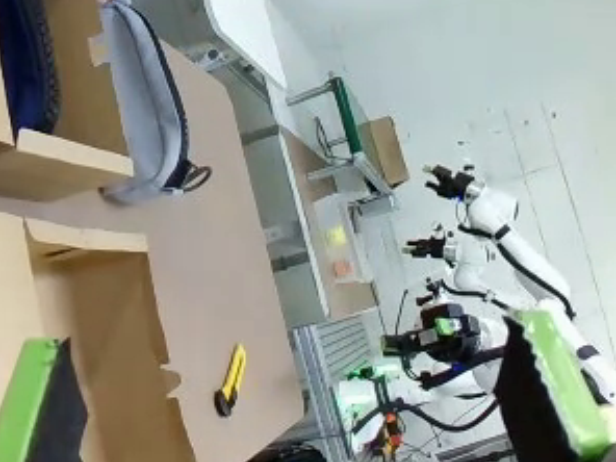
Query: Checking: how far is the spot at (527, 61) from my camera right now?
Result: 363.1 cm
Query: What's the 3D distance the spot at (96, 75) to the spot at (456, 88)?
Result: 324.8 cm
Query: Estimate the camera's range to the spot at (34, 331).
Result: 41.6 cm
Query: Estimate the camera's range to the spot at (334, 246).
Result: 245.0 cm
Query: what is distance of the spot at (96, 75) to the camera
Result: 64.1 cm
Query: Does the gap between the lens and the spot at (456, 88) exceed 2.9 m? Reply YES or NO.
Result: YES
